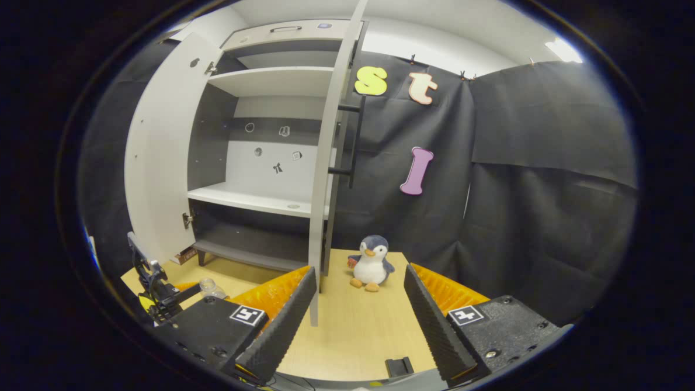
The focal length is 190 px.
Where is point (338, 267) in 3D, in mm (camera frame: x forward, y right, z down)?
(782, -43, 369)

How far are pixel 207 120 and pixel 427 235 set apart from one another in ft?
4.295

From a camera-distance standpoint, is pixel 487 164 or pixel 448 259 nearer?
pixel 487 164

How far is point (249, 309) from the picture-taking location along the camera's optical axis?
69mm

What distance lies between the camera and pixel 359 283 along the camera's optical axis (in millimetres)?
659

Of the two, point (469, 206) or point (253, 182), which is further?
point (469, 206)

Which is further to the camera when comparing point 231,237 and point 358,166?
point 358,166

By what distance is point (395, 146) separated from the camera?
3.229ft

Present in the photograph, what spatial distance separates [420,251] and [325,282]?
27.89 inches

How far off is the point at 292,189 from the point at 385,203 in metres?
0.551

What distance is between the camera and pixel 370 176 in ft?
3.294

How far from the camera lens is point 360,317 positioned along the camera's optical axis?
19.25 inches

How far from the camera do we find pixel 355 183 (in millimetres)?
1003

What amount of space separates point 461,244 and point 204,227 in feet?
4.624

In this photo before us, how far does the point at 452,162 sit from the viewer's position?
999 mm

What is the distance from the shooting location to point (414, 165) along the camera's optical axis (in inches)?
39.42

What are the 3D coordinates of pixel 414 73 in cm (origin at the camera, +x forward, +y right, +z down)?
(91.1, 42.5, -89.9)

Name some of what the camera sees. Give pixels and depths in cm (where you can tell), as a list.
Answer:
- soft plush penguin (370, 263): 64.8 cm
- bar handle (356, 138)
